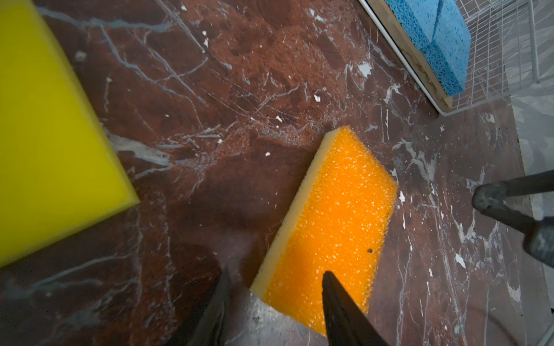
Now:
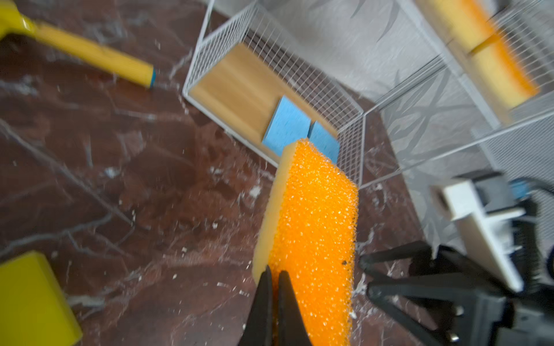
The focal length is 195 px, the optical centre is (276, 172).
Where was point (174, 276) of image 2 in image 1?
[267, 153]
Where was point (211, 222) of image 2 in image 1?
[313, 92]
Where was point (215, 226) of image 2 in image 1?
[317, 99]
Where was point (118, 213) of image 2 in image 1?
[182, 25]
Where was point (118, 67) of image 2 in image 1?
out of view
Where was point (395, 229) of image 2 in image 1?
[503, 176]
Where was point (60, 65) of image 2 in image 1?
out of view
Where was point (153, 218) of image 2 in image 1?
[235, 54]
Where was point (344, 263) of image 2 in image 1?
moved
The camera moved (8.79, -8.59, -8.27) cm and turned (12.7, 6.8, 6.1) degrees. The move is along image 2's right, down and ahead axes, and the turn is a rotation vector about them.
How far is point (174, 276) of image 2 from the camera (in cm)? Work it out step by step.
Match in image 1: (267, 153)
Lens distortion: small, but non-square pixels can throw off triangulation
Estimated depth ≈ 20.7 cm
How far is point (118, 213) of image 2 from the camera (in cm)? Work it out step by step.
Match in image 1: (182, 25)
Lens distortion: small, but non-square pixels can throw off triangulation
Estimated depth ≈ 19.9 cm
